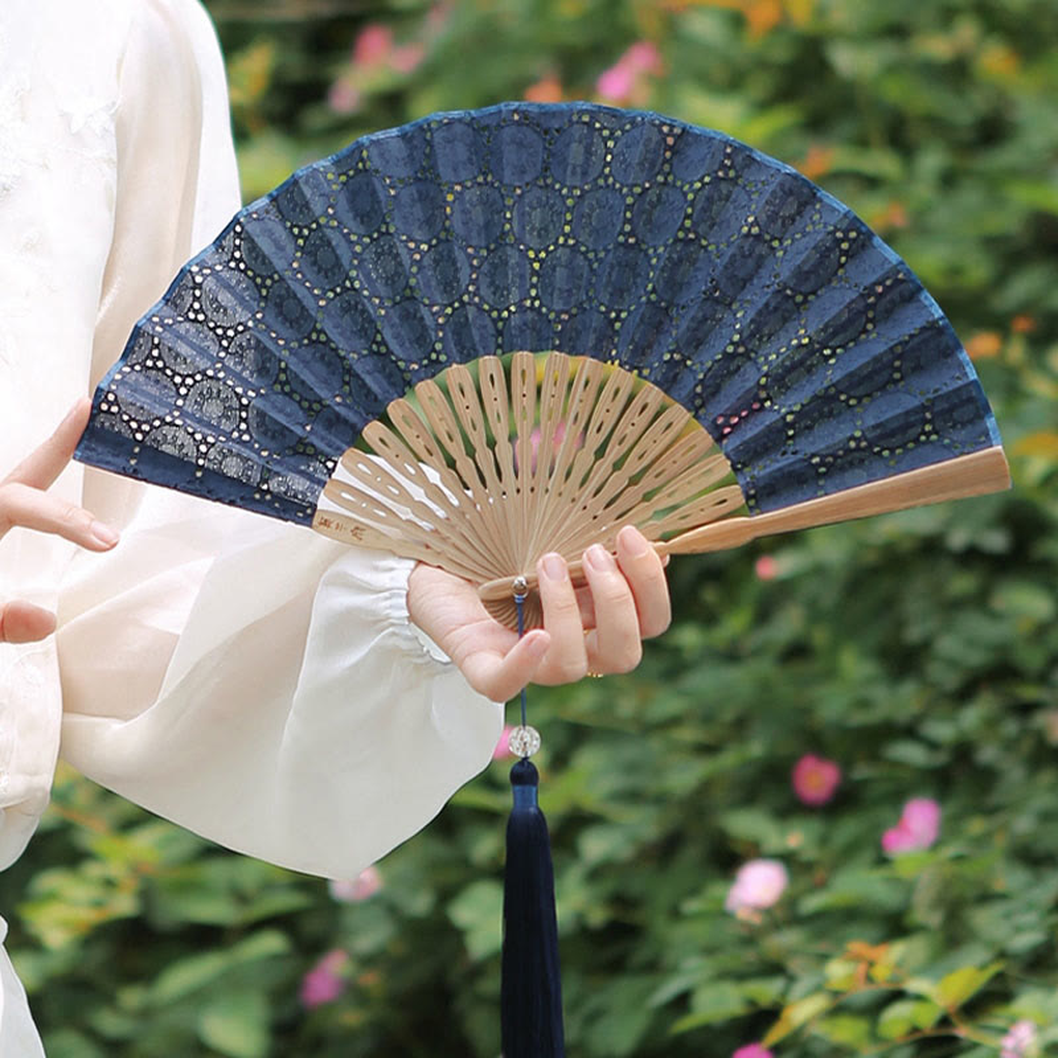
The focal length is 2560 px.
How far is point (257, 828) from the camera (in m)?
1.084
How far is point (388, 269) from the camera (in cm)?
100.4
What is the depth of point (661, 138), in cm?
99.8
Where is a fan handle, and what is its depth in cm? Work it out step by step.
Pixel: (823, 509)
Endpoints: (478, 593), (1009, 470)
Apparent span = sqrt((1009 - 478)^2 + (593 - 470)^2) = 545 px
Physical span ≈ 21.0 cm
Distance = focal length * physical span / apparent span = 2560 * 21.0 / 545 = 98.6 cm
